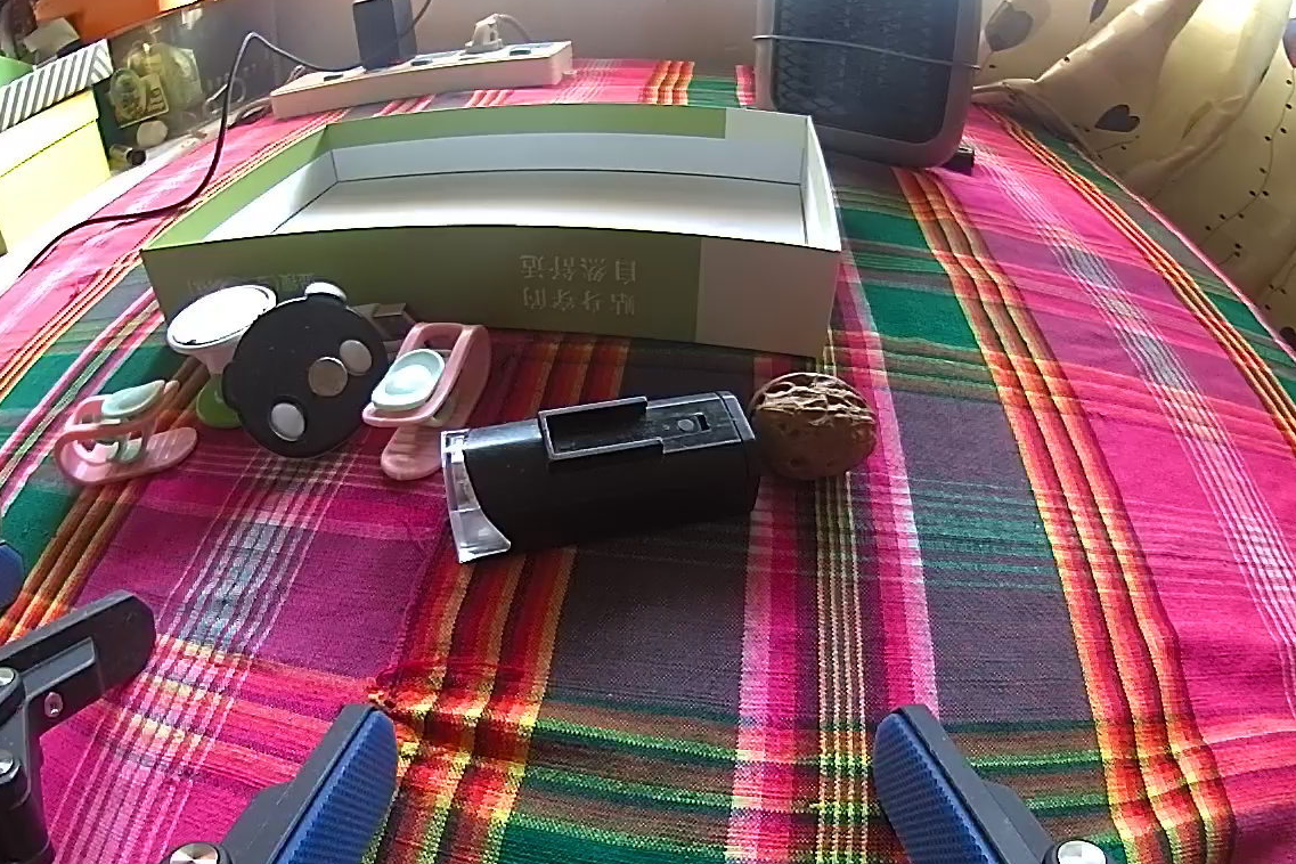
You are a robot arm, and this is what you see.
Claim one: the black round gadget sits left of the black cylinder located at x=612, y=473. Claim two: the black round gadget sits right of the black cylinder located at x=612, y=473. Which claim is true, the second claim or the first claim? the first claim
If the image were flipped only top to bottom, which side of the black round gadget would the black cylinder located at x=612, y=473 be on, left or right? right
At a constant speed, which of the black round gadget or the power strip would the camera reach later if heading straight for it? the power strip
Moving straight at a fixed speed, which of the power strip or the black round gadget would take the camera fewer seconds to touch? the black round gadget
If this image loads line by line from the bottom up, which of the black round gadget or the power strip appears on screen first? the black round gadget
